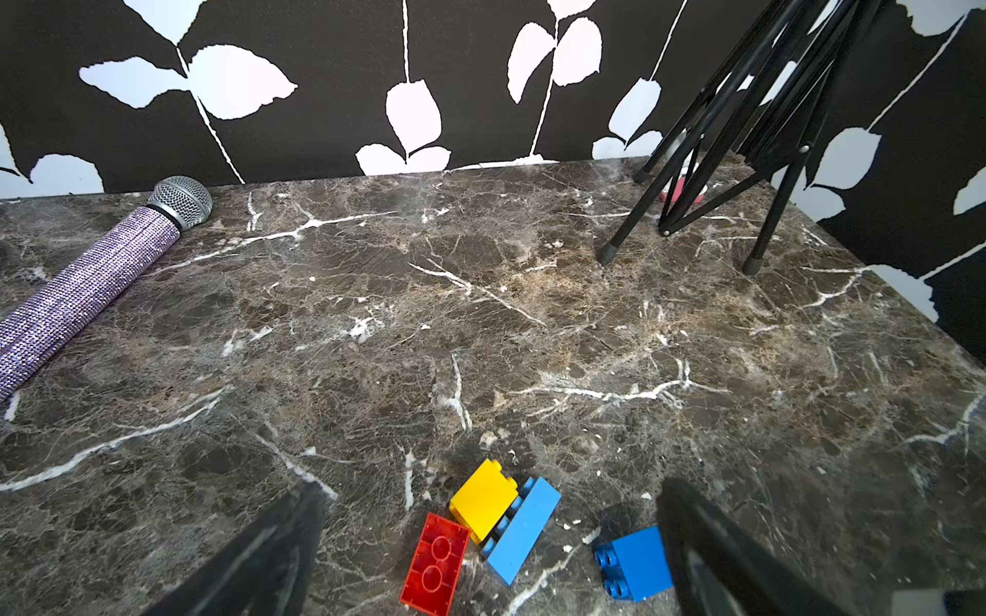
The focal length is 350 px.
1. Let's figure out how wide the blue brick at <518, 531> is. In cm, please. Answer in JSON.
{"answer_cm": 2.6}
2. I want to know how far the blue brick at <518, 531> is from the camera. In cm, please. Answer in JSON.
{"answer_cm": 23.4}
